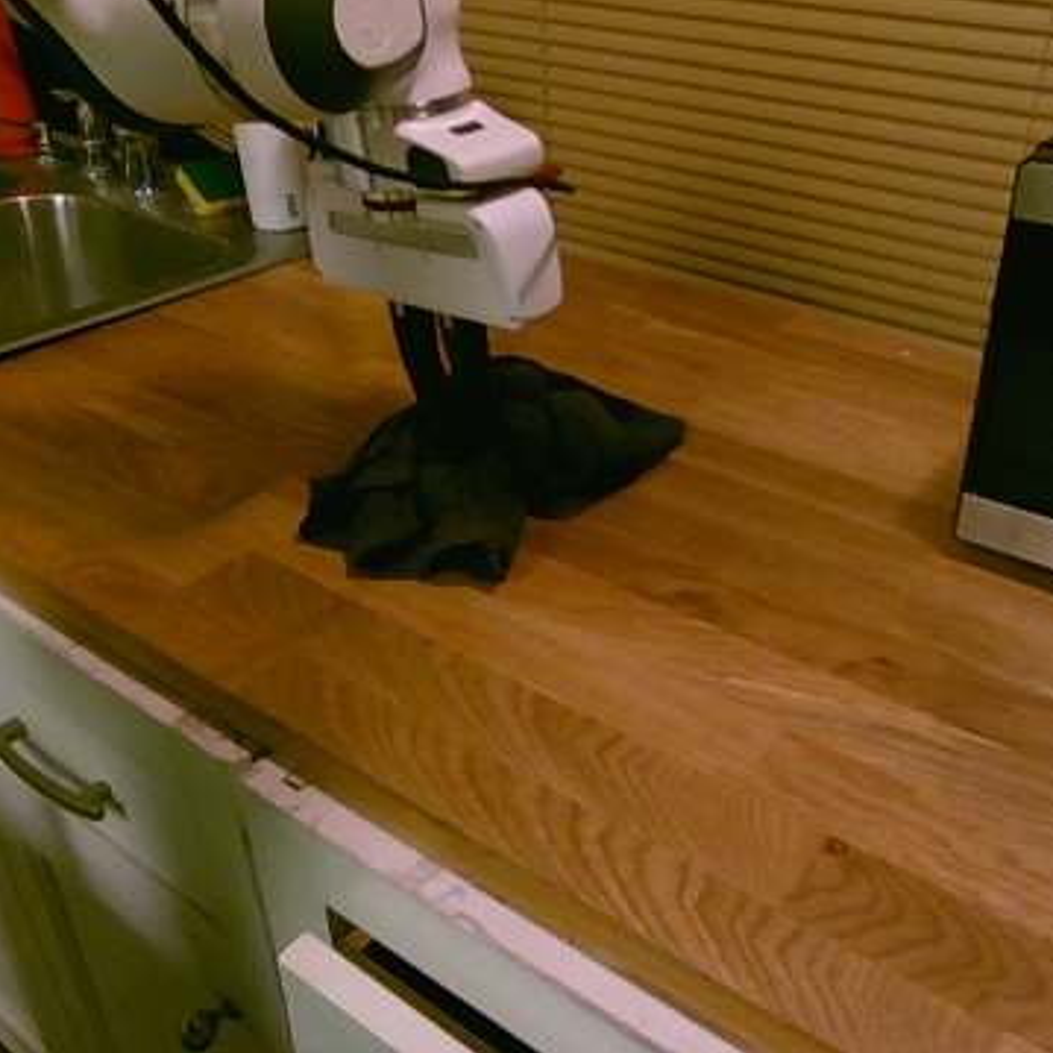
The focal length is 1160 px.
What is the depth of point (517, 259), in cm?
62.8
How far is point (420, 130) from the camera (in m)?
0.63
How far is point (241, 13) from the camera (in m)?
0.52
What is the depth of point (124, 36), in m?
0.55
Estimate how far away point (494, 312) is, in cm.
65.5
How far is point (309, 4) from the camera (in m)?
0.52
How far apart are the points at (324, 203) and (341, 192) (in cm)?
2.4
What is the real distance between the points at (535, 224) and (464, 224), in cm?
4.0
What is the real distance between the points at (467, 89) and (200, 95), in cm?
15.2
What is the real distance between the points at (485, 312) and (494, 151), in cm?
9.1
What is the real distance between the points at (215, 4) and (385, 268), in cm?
20.7
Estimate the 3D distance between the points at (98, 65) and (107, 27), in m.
0.02
